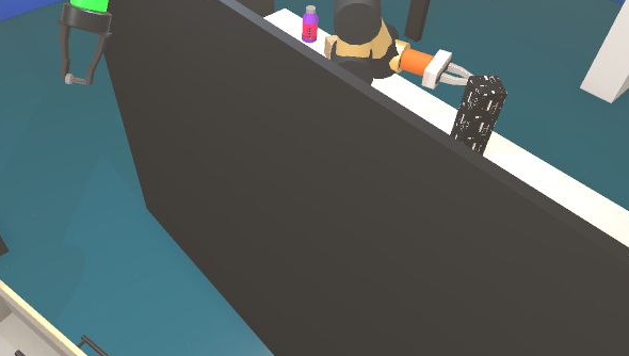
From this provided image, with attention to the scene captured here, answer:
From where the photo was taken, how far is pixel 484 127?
129.4 cm

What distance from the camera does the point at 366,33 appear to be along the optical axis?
3.824 ft

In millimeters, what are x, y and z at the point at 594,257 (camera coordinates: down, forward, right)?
(79, 551, 282)

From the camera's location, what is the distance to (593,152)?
2288 millimetres

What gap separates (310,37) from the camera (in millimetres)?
1671

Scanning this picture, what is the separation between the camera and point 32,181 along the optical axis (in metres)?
2.001

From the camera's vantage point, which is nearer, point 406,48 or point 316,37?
point 406,48

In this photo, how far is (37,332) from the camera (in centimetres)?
113.8

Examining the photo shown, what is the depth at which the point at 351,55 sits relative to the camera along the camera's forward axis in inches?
48.50

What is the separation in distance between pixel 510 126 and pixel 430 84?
1182 millimetres

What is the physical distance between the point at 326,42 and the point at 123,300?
1.065 m

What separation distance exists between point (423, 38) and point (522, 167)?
165.4 cm

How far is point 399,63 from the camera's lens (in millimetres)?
1378

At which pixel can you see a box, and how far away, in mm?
[479, 111], 1254 mm

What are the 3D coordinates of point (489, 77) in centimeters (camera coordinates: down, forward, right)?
(-24.1, 125.8, 41.5)

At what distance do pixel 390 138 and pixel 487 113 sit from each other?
0.658 m

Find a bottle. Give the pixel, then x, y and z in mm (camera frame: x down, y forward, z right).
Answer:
(309, 25), at (-488, 1636, -16)
